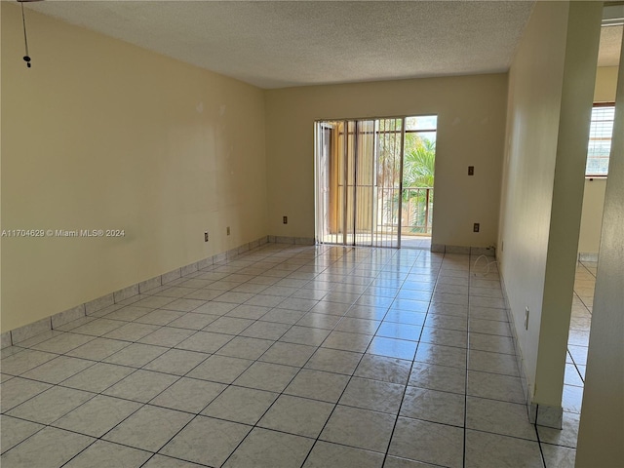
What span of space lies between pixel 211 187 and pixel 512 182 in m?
3.38

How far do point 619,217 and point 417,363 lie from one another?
1881 millimetres

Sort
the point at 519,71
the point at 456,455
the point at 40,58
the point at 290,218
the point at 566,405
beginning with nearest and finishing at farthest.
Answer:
the point at 456,455
the point at 566,405
the point at 40,58
the point at 519,71
the point at 290,218

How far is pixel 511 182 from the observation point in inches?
155

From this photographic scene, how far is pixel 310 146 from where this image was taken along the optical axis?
20.4 ft

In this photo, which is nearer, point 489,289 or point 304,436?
point 304,436

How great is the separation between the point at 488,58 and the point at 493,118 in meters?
1.09

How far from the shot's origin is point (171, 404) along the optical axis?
218 centimetres

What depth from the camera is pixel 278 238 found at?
261 inches

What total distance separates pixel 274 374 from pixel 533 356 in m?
1.42

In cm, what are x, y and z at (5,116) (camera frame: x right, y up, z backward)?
(-206, 79, -275)

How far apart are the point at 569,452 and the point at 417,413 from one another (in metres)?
0.66

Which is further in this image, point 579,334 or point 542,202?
point 579,334

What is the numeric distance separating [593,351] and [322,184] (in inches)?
217

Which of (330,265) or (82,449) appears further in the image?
(330,265)

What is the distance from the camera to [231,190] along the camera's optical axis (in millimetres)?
5562

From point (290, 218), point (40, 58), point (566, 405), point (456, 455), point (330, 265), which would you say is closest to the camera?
point (456, 455)

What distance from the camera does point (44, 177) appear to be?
303 centimetres

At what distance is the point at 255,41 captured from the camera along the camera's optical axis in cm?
371

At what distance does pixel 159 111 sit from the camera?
4164 mm

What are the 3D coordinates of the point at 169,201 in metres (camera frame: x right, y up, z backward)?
(-1.53, 0.35, -4.38)

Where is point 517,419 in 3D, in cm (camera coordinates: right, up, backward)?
(101, -91, -201)

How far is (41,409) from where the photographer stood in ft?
7.00
